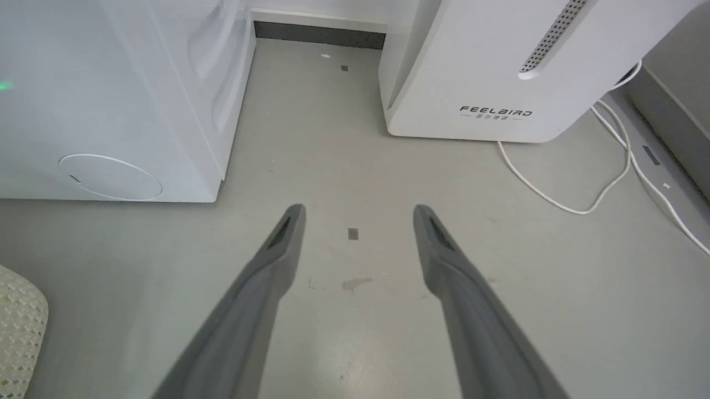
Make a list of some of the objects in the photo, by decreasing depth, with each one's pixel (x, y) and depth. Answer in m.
- white air purifier: [502, 70], 0.419 m
- white air purifier: [137, 100], 0.244 m

